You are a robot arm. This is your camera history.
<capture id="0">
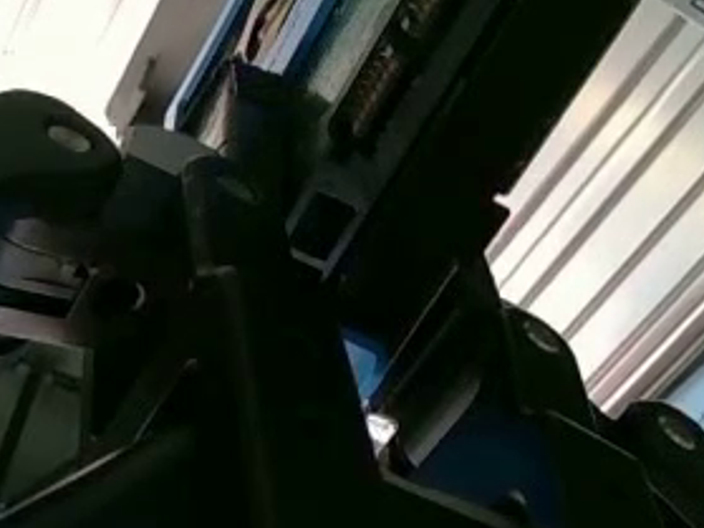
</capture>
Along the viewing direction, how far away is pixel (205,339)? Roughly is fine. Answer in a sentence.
The distance from the camera to pixel (205,339) comes out to 93 mm.
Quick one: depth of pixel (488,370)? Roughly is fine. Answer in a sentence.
From the look of it, pixel (488,370) is 120 mm from the camera.
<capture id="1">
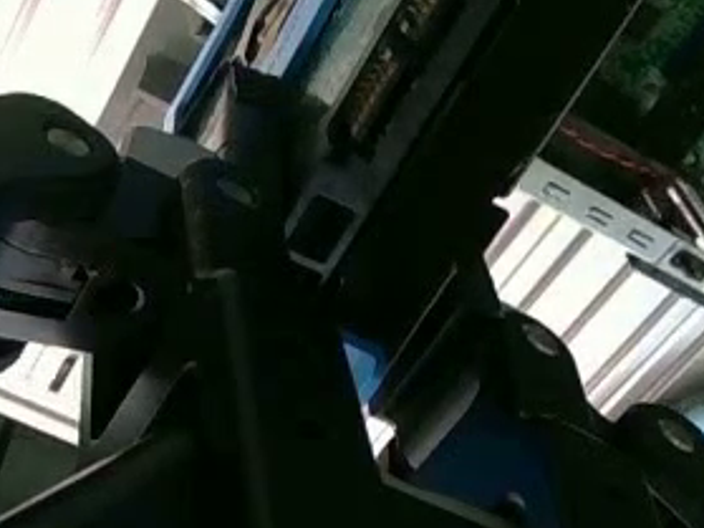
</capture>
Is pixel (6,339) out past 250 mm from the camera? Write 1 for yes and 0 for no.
0
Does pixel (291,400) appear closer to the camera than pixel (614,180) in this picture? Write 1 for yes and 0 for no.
1
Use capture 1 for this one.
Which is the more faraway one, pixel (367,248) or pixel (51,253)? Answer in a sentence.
From the camera's viewpoint, the farther of pixel (367,248) and pixel (51,253) is pixel (367,248).
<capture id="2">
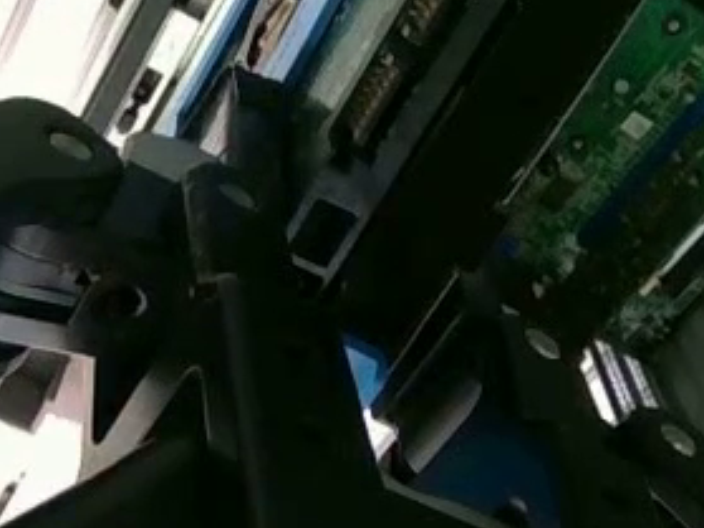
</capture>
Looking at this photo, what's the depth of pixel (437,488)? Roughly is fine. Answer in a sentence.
Seen from the camera, pixel (437,488) lies at a depth of 118 mm.
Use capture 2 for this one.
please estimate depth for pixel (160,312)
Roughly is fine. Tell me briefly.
The distance from the camera to pixel (160,312) is 110 mm.
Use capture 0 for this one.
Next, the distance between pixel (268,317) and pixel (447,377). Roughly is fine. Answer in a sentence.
The segment joining pixel (268,317) and pixel (447,377) has a length of 37 mm.
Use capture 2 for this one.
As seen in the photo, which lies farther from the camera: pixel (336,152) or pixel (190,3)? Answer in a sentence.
Checking pixel (336,152) against pixel (190,3), the farther from the camera turns out to be pixel (190,3).
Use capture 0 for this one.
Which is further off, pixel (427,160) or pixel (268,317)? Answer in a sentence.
Of the pair pixel (427,160) and pixel (268,317), the one farther out is pixel (427,160).
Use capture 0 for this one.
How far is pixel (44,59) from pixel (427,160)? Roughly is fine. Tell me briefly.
The straight-line distance between pixel (44,59) and pixel (427,160) is 490 mm.
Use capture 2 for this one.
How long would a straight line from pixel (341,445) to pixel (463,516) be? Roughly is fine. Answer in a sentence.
Measured point to point, pixel (341,445) and pixel (463,516) are 16 mm apart.
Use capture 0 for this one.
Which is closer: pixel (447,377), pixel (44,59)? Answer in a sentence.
The nearer to the camera, of pixel (447,377) and pixel (44,59), is pixel (447,377).
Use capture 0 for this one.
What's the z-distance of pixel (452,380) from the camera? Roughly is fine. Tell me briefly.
The camera is separated from pixel (452,380) by 124 mm.
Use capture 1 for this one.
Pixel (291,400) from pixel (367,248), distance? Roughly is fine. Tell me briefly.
Between pixel (291,400) and pixel (367,248), the distance is 46 mm.
